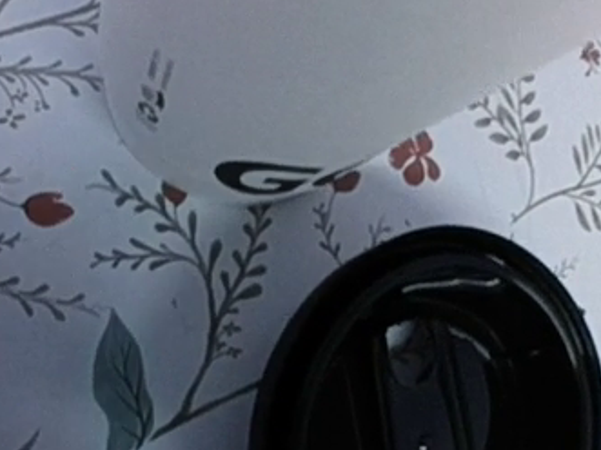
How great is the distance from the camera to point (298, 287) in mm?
136

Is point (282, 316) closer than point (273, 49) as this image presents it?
No

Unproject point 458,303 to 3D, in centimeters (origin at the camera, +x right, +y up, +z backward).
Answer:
(3.5, -1.7, -13.4)

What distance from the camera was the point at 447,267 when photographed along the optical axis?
0.123 m

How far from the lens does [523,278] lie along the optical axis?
0.130 metres

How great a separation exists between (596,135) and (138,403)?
6.80 inches

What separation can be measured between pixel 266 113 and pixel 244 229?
0.050 m

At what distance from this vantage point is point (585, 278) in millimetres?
176

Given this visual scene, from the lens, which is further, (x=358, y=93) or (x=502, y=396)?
(x=502, y=396)

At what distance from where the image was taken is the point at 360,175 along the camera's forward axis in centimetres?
15.2

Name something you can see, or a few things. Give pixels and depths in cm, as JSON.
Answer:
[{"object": "lid", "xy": [427, 432], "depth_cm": 13.3}]

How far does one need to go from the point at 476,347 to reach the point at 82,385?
0.292ft

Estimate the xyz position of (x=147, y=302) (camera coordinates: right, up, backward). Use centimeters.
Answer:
(-3.1, -1.5, -12.2)

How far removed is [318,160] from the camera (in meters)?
0.103

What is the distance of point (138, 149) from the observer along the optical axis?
0.405 feet

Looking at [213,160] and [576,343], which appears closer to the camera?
[213,160]

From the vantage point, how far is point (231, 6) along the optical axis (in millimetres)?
68

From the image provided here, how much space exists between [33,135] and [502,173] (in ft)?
0.411
